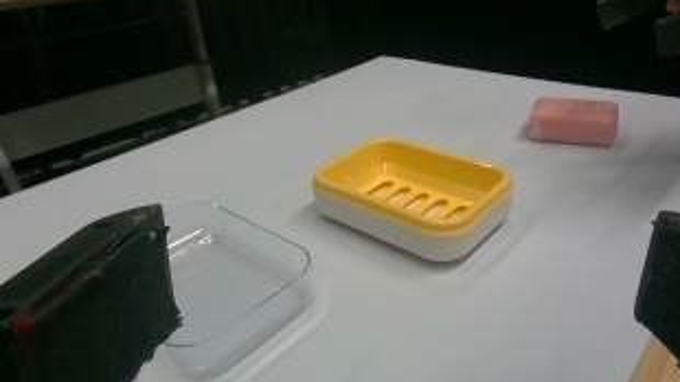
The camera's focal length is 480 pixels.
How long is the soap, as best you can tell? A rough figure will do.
8 cm

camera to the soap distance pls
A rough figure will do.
44 cm

